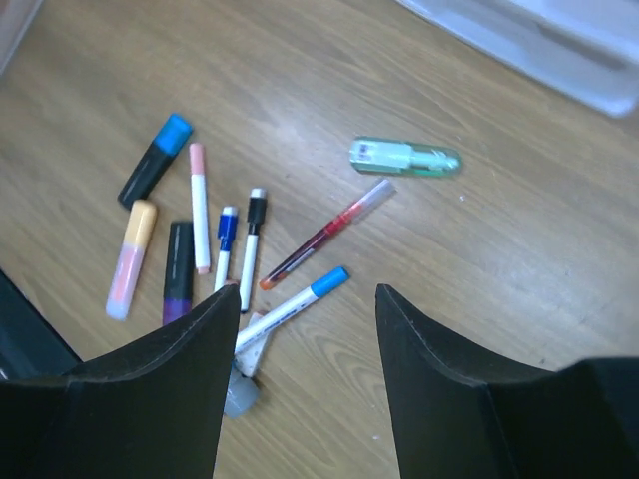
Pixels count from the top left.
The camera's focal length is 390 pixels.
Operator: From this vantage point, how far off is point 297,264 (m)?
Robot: 0.336
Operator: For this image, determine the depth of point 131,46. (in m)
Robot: 0.410
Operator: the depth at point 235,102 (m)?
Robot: 0.368
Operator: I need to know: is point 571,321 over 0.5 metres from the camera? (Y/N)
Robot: N
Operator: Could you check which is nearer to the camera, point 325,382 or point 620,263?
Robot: point 620,263
